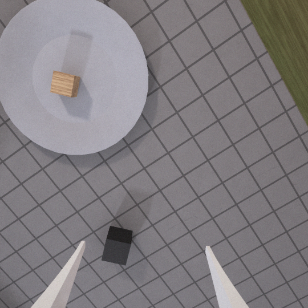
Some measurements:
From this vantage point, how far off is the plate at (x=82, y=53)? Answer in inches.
13.7 in
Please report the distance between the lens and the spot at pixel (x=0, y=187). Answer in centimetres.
39.8 cm
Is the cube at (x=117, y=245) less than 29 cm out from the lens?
No
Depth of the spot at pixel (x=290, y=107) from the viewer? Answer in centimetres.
37.6 cm
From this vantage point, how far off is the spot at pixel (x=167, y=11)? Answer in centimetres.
34.2 cm
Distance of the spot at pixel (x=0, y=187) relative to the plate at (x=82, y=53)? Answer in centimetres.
24.2 cm
